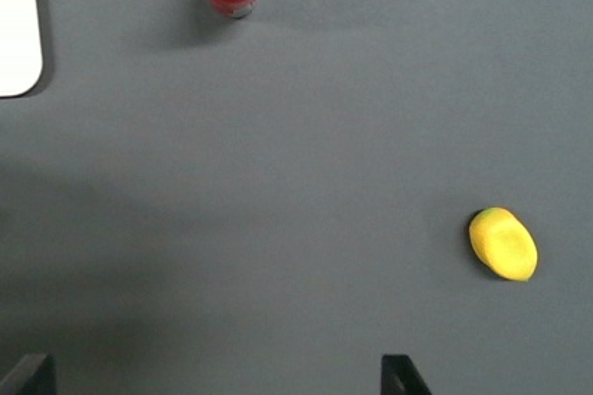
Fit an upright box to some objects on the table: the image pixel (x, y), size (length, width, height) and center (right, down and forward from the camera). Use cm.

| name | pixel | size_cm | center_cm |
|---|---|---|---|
| yellow lemon | [497, 237] | [7.4, 5.2, 4.6] | [20.9, 4.7, 59.7] |

